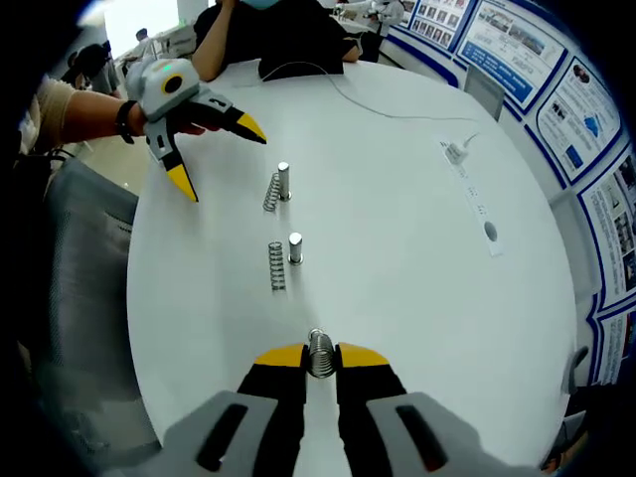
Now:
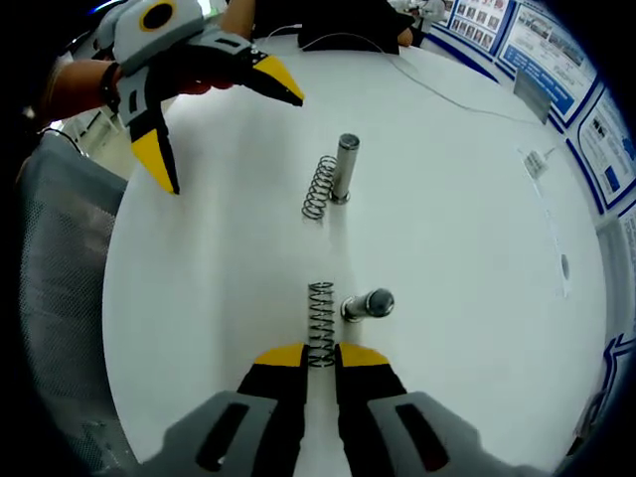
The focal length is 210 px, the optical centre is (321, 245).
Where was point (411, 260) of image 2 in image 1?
[330, 229]
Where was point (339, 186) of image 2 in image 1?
[283, 190]
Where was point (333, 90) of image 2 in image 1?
[283, 119]
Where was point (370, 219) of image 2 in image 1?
[303, 208]
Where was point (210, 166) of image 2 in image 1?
[203, 182]
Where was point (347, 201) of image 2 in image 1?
[289, 199]
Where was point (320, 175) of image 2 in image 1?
[273, 184]
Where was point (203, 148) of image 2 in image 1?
[196, 170]
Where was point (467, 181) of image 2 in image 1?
[378, 176]
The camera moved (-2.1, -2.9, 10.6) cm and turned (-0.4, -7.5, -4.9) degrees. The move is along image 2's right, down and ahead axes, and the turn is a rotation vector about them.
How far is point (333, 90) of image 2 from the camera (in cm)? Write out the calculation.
Same point in image 1: (283, 119)
Lens distortion: too large to triangulate
Estimated depth ≈ 21.5 cm
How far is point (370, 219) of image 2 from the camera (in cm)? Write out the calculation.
Same point in image 1: (303, 208)
Lens distortion: small
Corrected for the turn = (303, 208) rotated by (0.4, 7.5, 4.9) degrees = (334, 206)
Shift in x = 334 - 370 = -36 px
Pixels from centre = 334 - 321 = 13 px
Depth = (focal length × move right - pixels from centre × move ahead) / shift = (210 × (-2.1) - 13 × 10.6) / (-36) = (-441 - 137.8) / (-36) = -578.8 / (-36) = 16.1 cm
